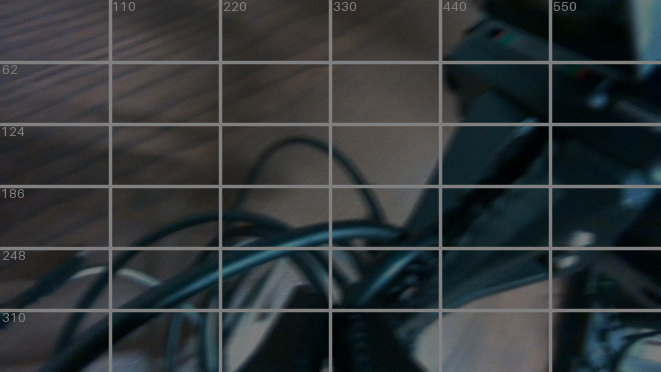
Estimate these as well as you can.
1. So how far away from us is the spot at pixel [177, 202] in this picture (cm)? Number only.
20.0
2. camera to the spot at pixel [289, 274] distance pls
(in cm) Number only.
22.2
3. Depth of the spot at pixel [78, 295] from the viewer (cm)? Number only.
16.5
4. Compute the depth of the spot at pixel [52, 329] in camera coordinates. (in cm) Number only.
15.7
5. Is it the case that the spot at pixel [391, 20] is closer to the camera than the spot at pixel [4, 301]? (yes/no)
No
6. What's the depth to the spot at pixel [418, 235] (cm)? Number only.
10.0
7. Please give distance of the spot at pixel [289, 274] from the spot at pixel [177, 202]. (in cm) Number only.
8.4
